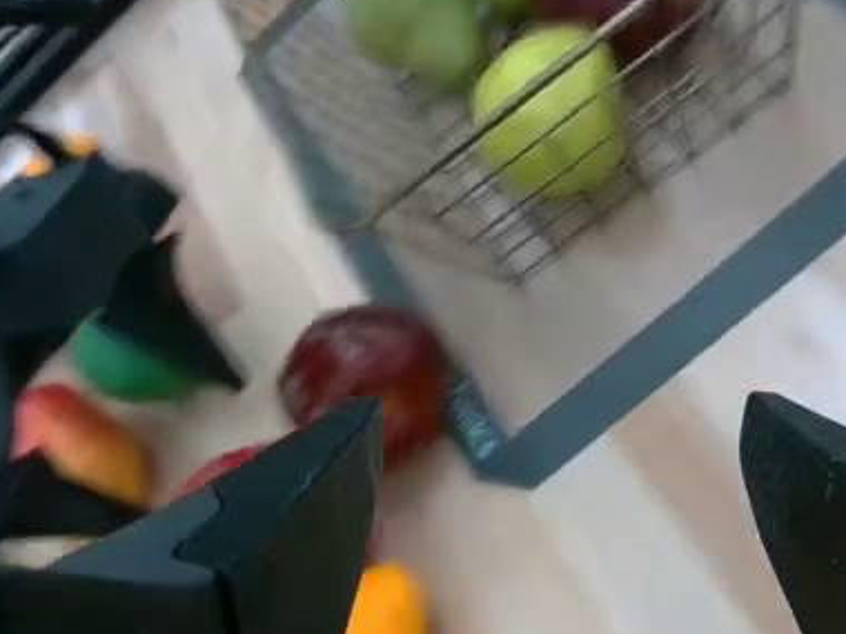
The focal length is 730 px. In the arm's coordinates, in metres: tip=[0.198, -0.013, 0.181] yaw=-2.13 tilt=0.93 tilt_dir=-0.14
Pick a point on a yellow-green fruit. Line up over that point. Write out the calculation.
Yellow-green fruit: at (582, 150)
Going straight down, the gripper lands at: (789, 568)
Gap right in the image ~ -0.048 m
Gap up in the image ~ 0.166 m
Image right, in the arm's axes = (cos(yaw), sin(yaw)) = (cos(-2.13), sin(-2.13)) = (-0.531, -0.848)
Image up, in the arm's axes = (-sin(yaw), cos(yaw)) = (0.848, -0.531)
Move = gap right * image right + gap up * image up = -0.048 * (-0.531, -0.848) + 0.166 * (0.848, -0.531) = (0.166, -0.047) m
Goal = tip + move = (0.198, -0.013) + (0.166, -0.047) = (0.364, -0.060) m
Length of the move = sqrt(0.166**2 + (-0.047)**2) = 0.173 m
Lined up before moving (within 0.02 m)? 0.173 >= 0.02, so no
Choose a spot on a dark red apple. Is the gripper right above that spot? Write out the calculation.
Dark red apple: at (368, 352)
Going straight down, the gripper lands at: (789, 568)
Gap right in the image ~ -0.145 m
Gap up in the image ~ 0.089 m
Image right, in the arm's axes = (cos(yaw), sin(yaw)) = (cos(-2.13), sin(-2.13)) = (-0.531, -0.848)
Image up, in the arm's axes = (-sin(yaw), cos(yaw)) = (0.848, -0.531)
Move = gap right * image right + gap up * image up = -0.145 * (-0.531, -0.848) + 0.089 * (0.848, -0.531) = (0.152, 0.076) m
Goal = tip + move = (0.198, -0.013) + (0.152, 0.076) = (0.350, 0.063) m
Length of the move = sqrt(0.152**2 + 0.076**2) = 0.170 m
Lined up (within 0.02 m)? 0.170 >= 0.02, so no
